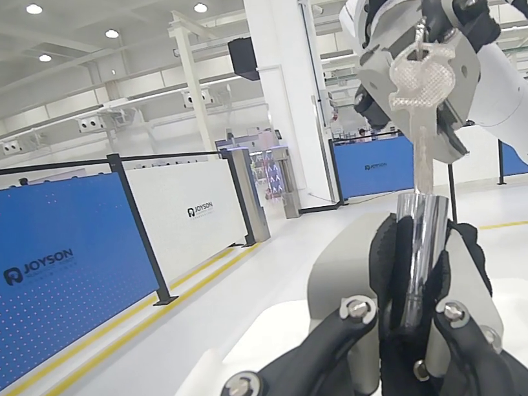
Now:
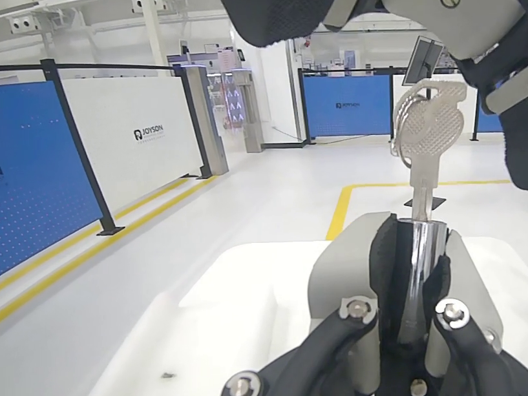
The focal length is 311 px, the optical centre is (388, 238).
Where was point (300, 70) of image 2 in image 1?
[331, 140]
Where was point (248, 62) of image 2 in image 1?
[284, 139]
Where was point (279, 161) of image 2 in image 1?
[315, 223]
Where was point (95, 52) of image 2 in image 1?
[154, 144]
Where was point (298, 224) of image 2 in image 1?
hidden
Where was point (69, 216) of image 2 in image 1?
[130, 288]
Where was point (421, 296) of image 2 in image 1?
moved
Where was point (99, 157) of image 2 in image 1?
[157, 234]
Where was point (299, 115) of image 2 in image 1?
[332, 180]
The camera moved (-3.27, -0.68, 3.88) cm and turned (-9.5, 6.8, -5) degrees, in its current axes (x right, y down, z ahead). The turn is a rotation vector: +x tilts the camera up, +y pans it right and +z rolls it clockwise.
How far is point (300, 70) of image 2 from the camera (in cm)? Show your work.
Same point in image 1: (331, 140)
Lens distortion: small
Without the rotation = (331, 140) rotated by (9.5, -6.8, 5) degrees = (298, 69)
Shift in x = 298 - 300 = -2 px, too small to triangulate
Depth by eye ≈ 483.8 cm
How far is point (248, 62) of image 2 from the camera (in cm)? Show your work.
Same point in image 1: (284, 139)
Lens distortion: small
Without the rotation = (284, 139) rotated by (9.5, -6.8, 5) degrees = (244, 60)
Shift in x = 244 - 248 = -4 px, too small to triangulate
Depth by eye ≈ 445.0 cm
